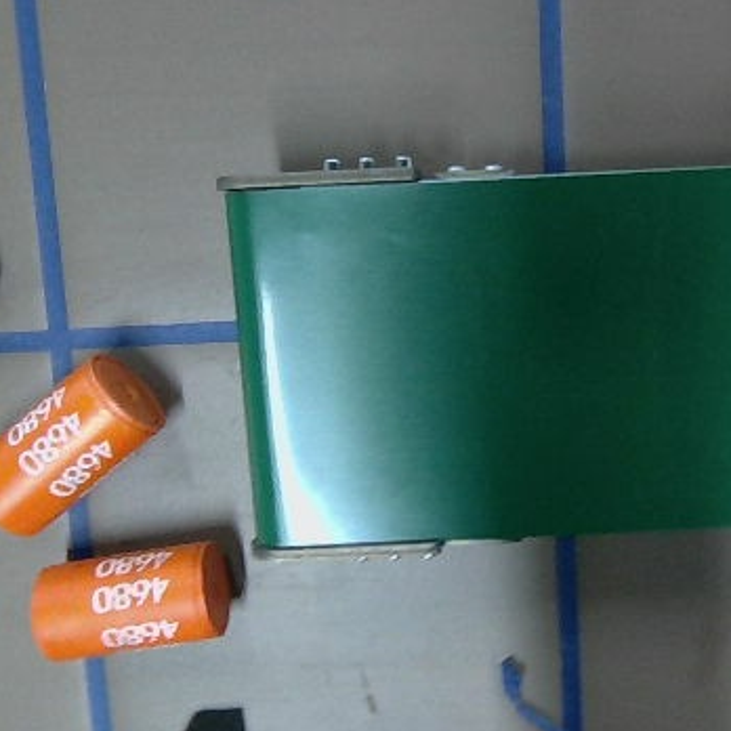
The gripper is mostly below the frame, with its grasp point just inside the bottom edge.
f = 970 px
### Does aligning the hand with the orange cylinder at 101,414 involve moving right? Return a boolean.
false

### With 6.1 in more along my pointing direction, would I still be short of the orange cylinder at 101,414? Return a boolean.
true

